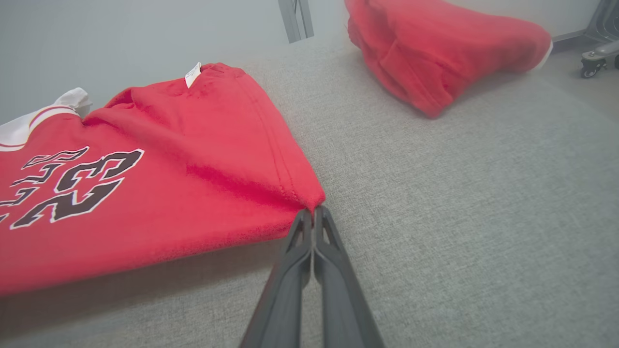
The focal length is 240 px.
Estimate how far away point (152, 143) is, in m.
0.186
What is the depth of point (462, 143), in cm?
15.8
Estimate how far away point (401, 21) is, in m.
0.163
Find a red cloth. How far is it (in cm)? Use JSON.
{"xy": [433, 44], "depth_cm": 15.7}
